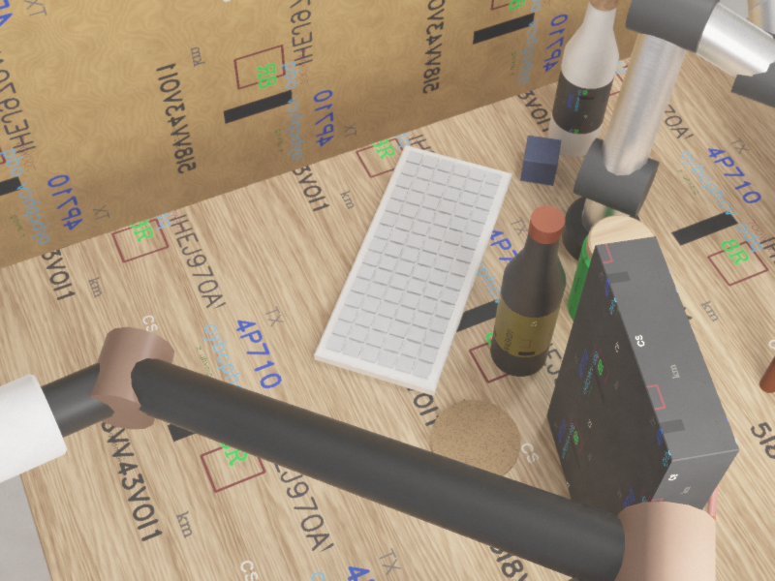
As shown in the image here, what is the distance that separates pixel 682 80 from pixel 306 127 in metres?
0.529

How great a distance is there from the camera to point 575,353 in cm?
101.4

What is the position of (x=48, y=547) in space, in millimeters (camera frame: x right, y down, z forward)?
(-319, 242, 1073)

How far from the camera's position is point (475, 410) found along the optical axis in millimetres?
1155

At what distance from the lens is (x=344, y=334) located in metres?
1.187

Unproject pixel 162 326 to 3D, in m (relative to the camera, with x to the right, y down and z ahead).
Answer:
(-0.239, 0.039, 1.209)

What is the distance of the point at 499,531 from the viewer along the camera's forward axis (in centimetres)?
74.0

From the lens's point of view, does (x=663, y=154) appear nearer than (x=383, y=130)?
Yes

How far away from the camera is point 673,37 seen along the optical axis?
1040mm

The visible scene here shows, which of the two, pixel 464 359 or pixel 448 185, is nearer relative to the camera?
pixel 464 359

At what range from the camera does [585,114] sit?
1287 mm

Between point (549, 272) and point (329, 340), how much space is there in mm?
258

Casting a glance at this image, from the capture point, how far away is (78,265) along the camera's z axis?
1.251 m

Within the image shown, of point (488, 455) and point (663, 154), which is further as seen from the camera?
point (663, 154)

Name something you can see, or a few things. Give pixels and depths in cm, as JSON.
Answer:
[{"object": "coaster", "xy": [478, 436], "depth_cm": 113.9}, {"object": "bottle", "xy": [530, 297], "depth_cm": 106.3}]

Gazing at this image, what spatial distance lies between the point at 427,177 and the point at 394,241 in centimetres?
9.8

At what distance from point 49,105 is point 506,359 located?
654mm

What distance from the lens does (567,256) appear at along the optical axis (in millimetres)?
1268
